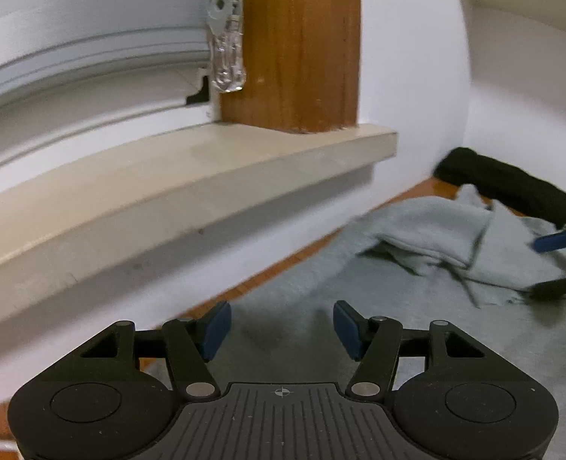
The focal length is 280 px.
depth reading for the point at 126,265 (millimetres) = 157
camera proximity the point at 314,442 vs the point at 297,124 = point at 314,442
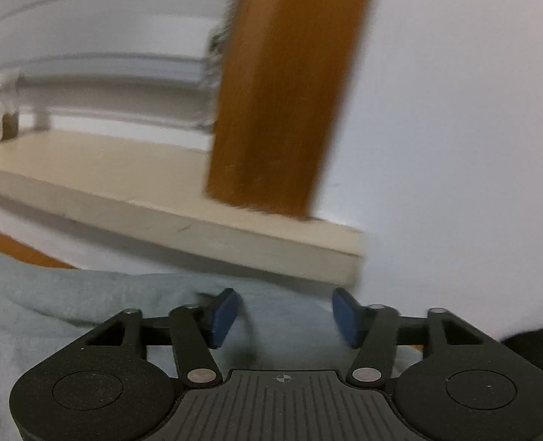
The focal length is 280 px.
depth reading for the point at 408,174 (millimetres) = 182
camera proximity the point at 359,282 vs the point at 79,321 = point at 79,321
